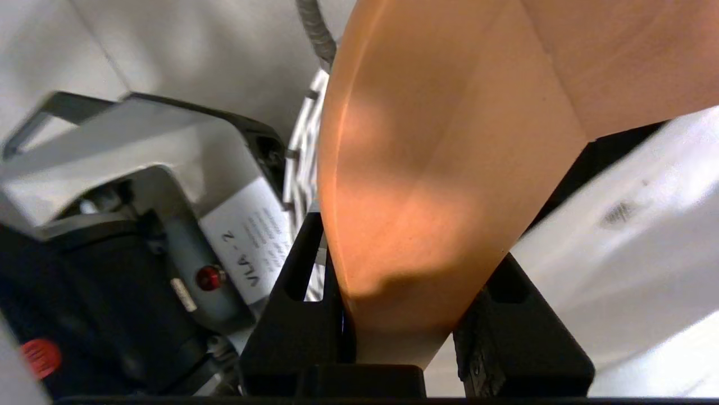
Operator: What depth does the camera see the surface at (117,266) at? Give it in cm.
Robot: It's 29.1 centimeters away.
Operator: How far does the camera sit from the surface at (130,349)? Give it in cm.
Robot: About 25.6 centimeters.
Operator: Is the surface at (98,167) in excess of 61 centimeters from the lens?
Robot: no
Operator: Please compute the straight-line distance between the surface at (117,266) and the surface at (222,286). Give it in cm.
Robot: Roughly 12.7 centimeters.
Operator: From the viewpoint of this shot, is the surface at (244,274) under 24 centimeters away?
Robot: no
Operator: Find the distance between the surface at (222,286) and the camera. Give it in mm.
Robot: Somewhere near 404 millimeters.
